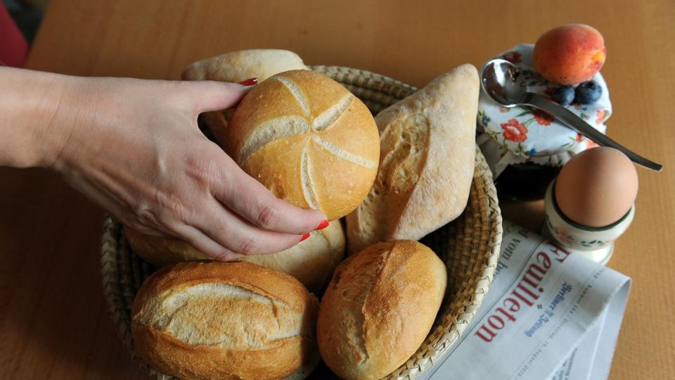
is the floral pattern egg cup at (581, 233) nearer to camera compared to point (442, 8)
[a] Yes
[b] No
a
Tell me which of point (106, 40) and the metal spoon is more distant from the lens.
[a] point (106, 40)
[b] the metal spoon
a
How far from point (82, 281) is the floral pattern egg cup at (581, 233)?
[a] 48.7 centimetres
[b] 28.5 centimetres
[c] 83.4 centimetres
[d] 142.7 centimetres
b
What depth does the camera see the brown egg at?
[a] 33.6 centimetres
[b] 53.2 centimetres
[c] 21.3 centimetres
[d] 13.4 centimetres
a
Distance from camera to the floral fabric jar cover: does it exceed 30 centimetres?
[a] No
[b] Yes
b
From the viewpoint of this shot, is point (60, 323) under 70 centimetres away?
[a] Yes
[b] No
a
